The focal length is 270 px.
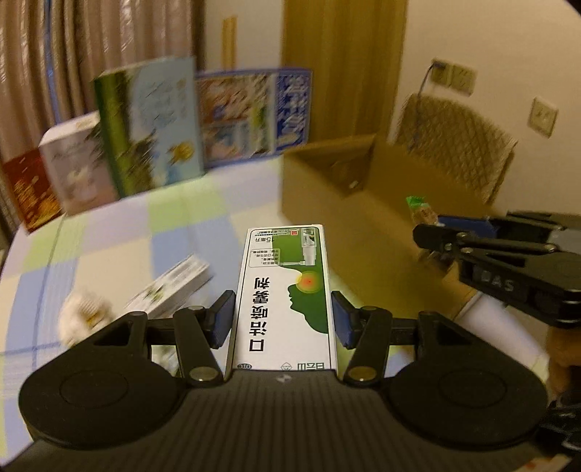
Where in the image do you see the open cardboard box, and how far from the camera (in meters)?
(326, 189), 0.330 meters

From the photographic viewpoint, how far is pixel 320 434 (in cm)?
4.2

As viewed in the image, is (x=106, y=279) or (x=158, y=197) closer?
(x=106, y=279)

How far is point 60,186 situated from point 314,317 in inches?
22.06

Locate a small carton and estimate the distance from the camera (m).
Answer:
[170, 286], 0.327 m

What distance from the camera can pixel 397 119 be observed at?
897 mm

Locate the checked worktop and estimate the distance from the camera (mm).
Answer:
(120, 232), 436 mm

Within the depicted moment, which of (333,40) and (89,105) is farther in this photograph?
(89,105)

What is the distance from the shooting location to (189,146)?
20.95 inches

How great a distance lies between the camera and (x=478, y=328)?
306 mm

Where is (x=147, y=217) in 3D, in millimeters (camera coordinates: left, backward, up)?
(259, -473, 26)

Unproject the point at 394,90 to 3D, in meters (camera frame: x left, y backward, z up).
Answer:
(-0.424, -0.875, 0.534)

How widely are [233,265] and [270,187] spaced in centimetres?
22.5

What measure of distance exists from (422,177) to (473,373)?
443 mm

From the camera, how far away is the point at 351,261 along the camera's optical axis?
335 mm

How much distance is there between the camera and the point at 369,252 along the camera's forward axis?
0.295 meters

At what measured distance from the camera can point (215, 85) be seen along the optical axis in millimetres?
510

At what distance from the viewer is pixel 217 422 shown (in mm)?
44

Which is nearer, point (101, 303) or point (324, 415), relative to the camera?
point (324, 415)

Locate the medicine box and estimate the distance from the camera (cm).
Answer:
(285,290), 14.7 cm

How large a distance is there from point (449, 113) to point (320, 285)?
839 millimetres
